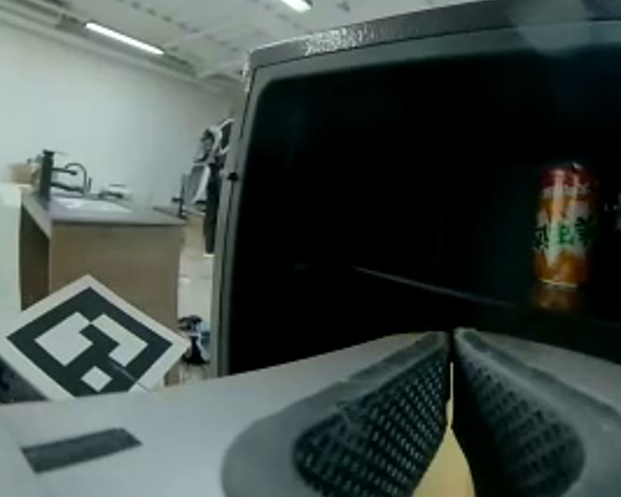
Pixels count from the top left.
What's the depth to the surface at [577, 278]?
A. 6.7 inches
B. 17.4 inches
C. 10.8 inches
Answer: C. 10.8 inches
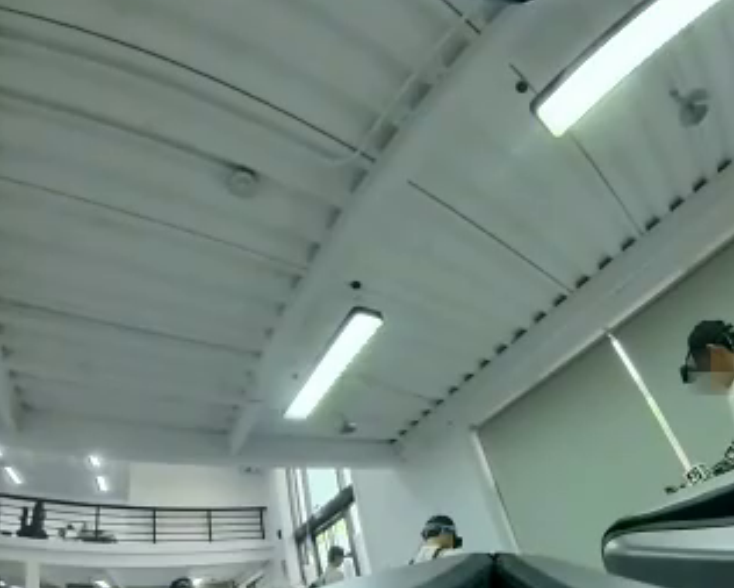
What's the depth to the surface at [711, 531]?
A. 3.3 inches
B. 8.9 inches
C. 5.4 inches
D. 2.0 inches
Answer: D. 2.0 inches
